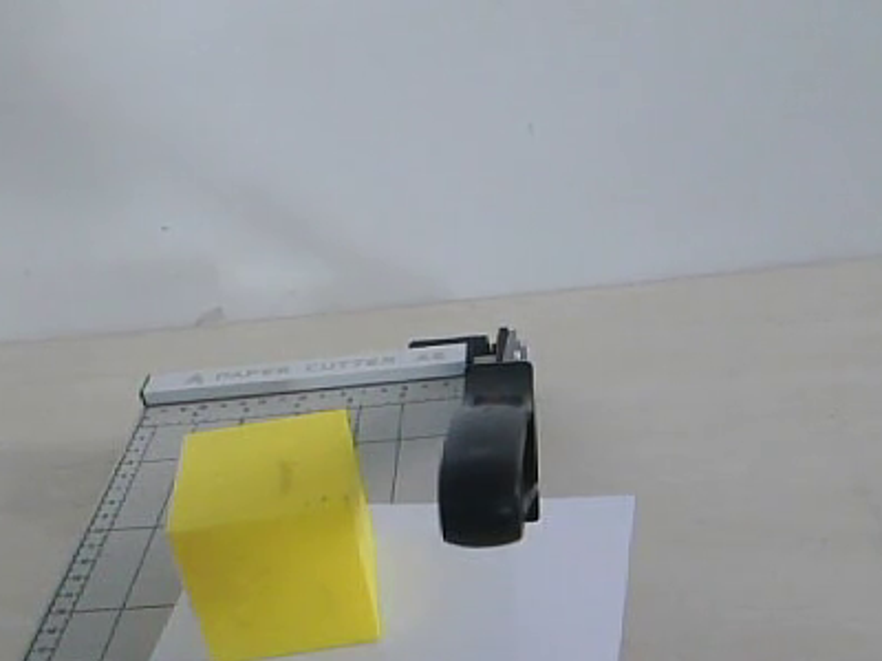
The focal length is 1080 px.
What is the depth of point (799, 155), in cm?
59.5
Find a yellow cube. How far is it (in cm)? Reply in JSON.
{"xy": [267, 516], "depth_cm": 34.4}
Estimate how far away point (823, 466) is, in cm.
47.9
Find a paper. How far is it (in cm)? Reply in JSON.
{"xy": [523, 618], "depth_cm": 37.5}
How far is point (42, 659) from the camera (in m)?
0.398
